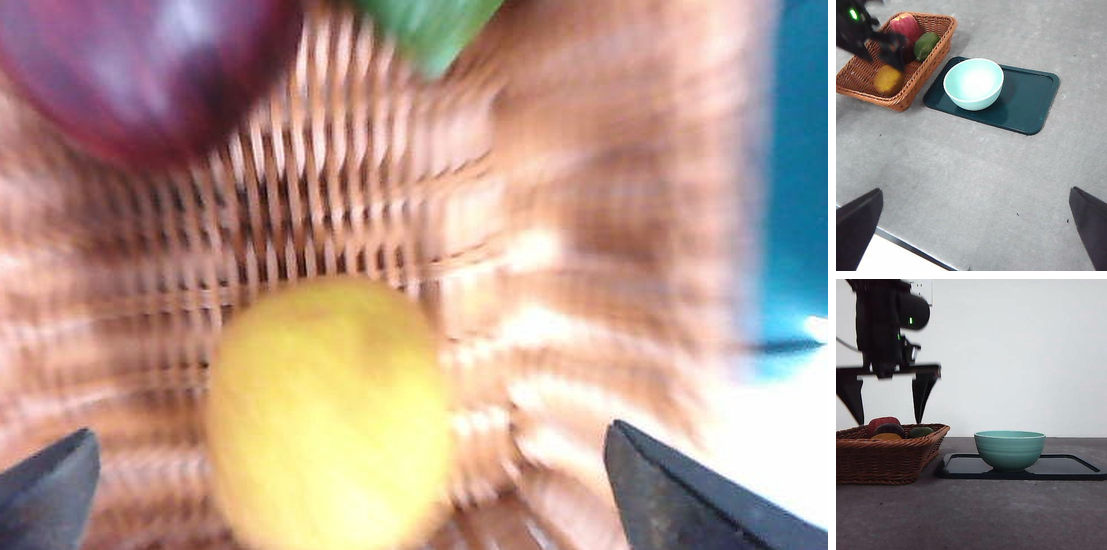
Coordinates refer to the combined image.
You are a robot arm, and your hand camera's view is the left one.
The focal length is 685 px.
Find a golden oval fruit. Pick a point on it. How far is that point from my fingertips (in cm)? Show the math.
Where the fingertips would meet: pixel (361, 442), depth ≈ 12.3 cm
Golden oval fruit: pixel (330, 422), depth ≈ 14.0 cm
Forward = object depth - fingertip depth = 14.0 - 12.3 = 1.7 cm
Right of the fingertips ≈ -0.6 cm
Down from the fingertips ≈ 0.0 cm
Straight-line distance = sqrt(forward^2 + right^2 + down^2) = sqrt(1.7^2 + (-0.6)^2 + 0.0^2) = 1.8 cm
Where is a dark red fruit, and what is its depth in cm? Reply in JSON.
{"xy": [139, 29], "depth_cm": 11.3}
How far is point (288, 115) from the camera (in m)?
0.17
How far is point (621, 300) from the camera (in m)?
0.14
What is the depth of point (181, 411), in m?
0.19
